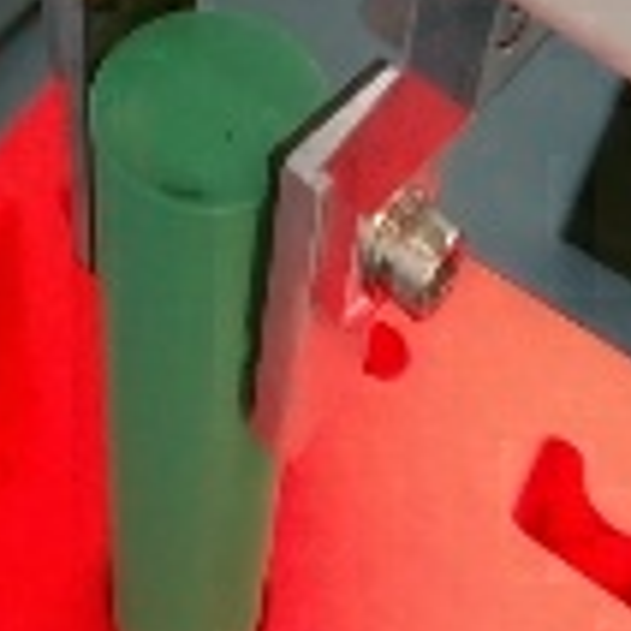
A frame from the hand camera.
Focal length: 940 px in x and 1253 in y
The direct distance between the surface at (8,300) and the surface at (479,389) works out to 12.0 cm.
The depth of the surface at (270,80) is 13.4 cm.
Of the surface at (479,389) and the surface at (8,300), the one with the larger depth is the surface at (479,389).
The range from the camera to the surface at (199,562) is 16.1 cm.
